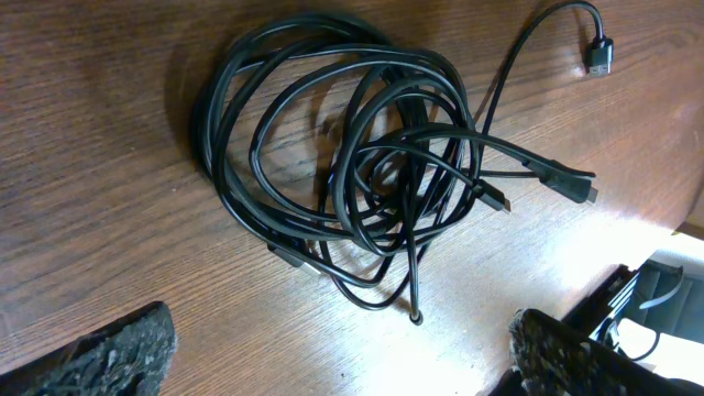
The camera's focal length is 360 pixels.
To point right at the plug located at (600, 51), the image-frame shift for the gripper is up.
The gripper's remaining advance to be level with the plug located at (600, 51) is 7.8 in.
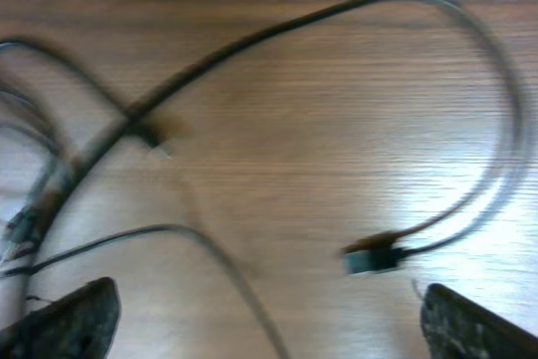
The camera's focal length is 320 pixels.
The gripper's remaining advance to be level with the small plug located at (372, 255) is 3.1 in.
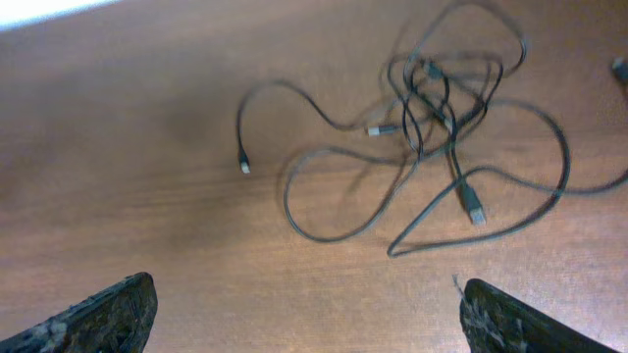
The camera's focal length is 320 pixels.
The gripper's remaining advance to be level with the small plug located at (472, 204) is 8.1 in.
